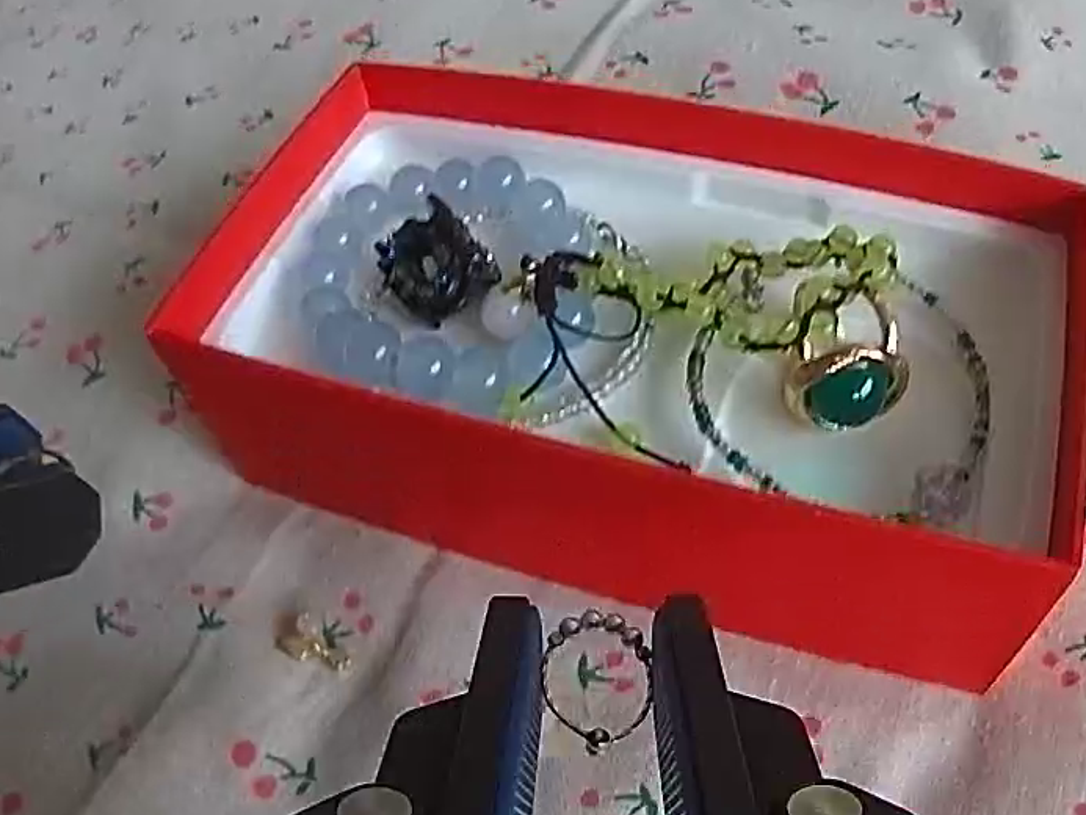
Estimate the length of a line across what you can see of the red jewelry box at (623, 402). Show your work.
Physical size ≈ 10.7 cm
Edges: (578, 585), (699, 103)
Apparent size = sqrt((699 - 578)^2 + (585 - 103)^2) = 497 px
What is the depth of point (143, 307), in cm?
25.0
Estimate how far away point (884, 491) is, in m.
0.170
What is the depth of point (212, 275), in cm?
19.4
